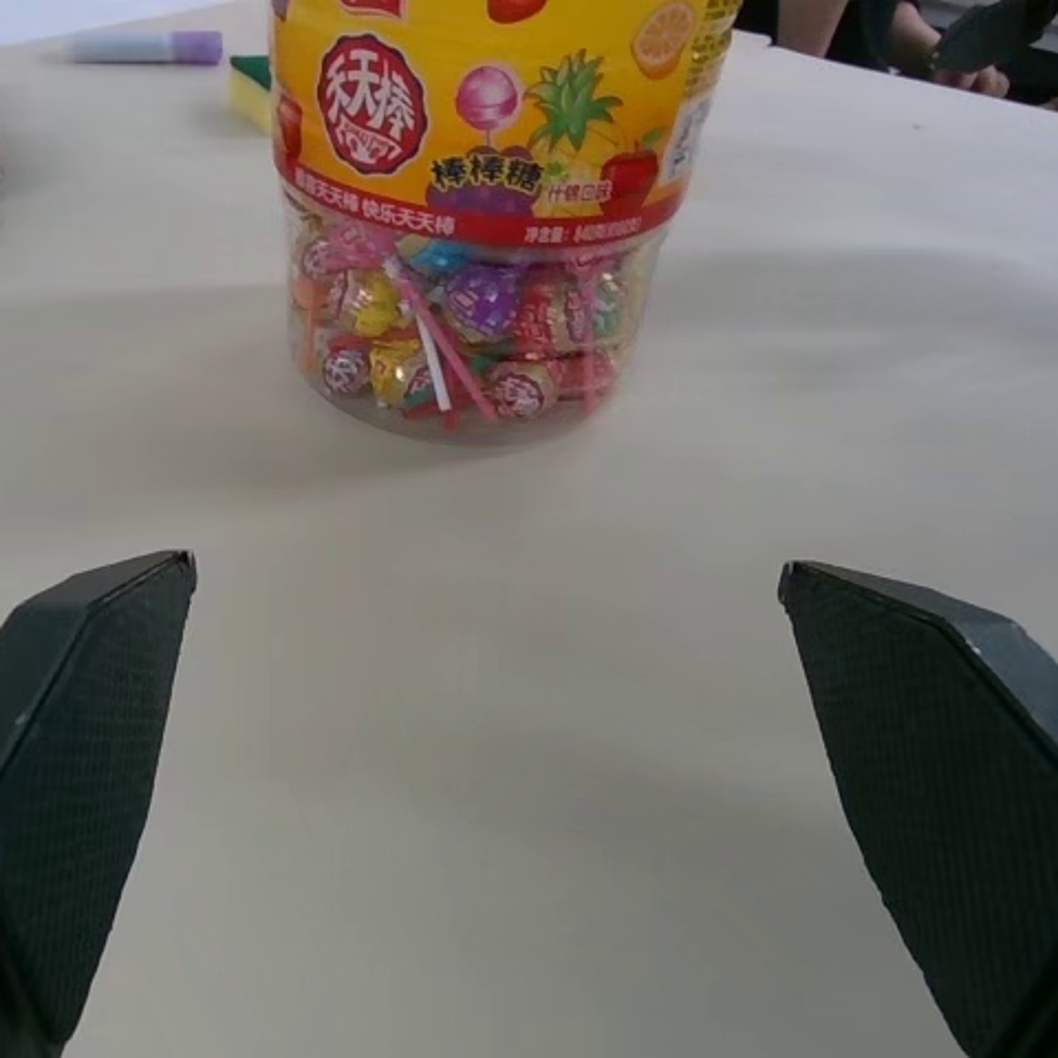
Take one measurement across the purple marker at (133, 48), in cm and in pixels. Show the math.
Actual size: about 9.3 cm
Edges: (67, 48), (221, 48)
Size in pixels = 221 - 67 = 154 px
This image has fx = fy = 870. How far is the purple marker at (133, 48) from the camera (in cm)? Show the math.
Depth = focal length * actual size / size in pixels = 870 * 9.3 / 154 = 52.5 cm
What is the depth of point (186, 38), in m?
0.536
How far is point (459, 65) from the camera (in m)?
0.182
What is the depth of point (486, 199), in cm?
19.9
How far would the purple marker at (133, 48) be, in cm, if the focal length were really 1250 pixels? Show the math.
Depth = focal length * actual size / size in pixels = 1250 * 9.3 / 154 = 75.5 cm
